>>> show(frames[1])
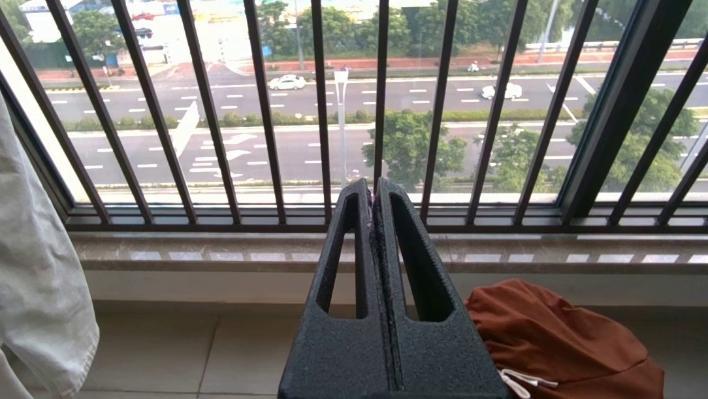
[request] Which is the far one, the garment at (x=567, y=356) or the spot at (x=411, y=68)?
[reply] The spot at (x=411, y=68)
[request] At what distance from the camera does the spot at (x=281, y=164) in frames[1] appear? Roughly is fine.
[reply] 107cm
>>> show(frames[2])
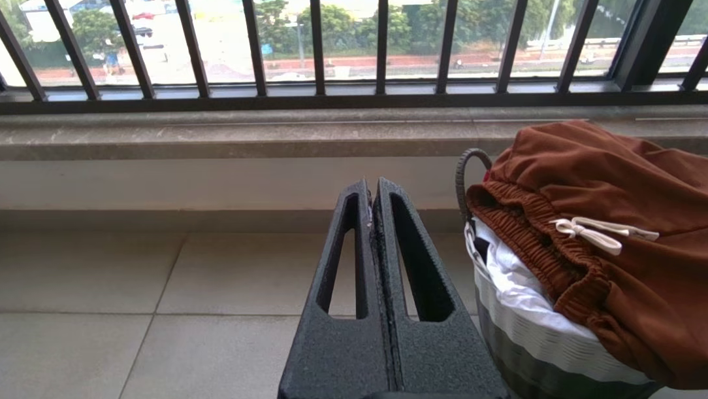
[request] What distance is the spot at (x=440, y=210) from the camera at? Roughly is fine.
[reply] 101cm
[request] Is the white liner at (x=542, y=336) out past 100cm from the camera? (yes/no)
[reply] No
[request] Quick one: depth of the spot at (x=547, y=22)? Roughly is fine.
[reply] 86cm
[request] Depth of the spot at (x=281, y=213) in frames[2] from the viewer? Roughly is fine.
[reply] 102cm
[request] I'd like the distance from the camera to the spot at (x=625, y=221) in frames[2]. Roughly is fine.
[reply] 53cm
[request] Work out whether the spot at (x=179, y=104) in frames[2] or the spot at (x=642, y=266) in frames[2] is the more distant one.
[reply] The spot at (x=179, y=104) in frames[2]
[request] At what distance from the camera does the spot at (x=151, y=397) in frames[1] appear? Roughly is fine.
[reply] 114cm
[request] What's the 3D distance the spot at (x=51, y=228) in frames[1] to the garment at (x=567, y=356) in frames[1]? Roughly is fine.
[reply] 91cm
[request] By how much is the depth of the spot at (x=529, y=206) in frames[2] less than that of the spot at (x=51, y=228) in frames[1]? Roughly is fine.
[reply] 11cm
